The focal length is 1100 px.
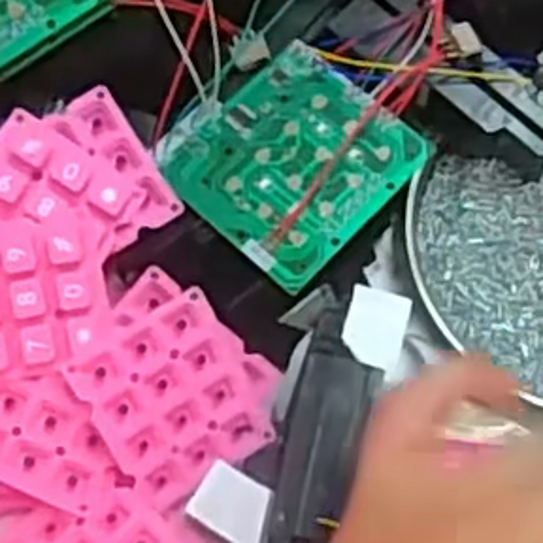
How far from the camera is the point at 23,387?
36.7cm

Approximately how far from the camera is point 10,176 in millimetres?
364

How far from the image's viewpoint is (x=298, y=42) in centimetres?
39.9

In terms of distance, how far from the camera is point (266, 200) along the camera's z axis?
1.243 feet

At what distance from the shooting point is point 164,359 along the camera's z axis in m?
0.367

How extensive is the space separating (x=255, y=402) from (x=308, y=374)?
0.023 m

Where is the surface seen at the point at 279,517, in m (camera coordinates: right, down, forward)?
(0.003, 0.081, 0.364)

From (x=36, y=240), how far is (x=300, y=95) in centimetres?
10.6

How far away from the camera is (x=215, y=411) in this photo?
0.375 metres

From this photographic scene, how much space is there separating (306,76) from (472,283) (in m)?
0.096

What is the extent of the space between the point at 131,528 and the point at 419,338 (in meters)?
0.116

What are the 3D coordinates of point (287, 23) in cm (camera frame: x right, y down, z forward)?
(0.6, -9.1, 40.3)

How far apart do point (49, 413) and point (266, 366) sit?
7.3 centimetres

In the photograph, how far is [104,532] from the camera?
361 mm

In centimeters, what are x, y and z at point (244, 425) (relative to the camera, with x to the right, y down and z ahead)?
(-0.9, 5.2, 37.9)

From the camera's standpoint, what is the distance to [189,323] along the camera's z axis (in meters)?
0.370

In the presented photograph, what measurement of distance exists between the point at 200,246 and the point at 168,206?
17 mm

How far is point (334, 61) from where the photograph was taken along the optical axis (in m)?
0.396
